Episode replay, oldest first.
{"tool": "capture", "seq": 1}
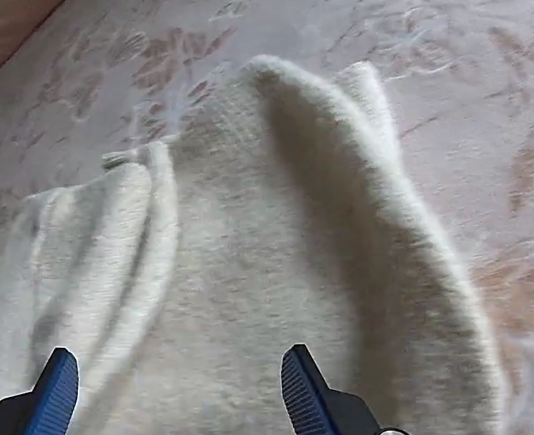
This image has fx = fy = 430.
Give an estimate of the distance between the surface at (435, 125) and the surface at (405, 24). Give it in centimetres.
8.9 cm.
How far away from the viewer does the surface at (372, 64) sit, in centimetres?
26.3 cm.
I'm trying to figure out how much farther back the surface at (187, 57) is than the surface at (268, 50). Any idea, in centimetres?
5.9 cm.
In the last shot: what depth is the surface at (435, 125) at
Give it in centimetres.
22.2 cm.
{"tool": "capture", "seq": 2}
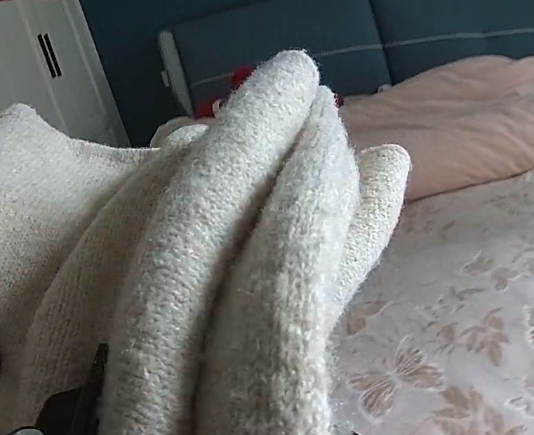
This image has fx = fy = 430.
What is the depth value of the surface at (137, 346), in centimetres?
8.3 cm.
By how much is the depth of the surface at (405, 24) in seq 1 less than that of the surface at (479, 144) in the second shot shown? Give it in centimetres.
80.9 cm.
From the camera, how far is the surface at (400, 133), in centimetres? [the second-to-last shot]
23.2 cm.
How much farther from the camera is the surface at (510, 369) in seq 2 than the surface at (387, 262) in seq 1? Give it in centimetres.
36.1 cm.
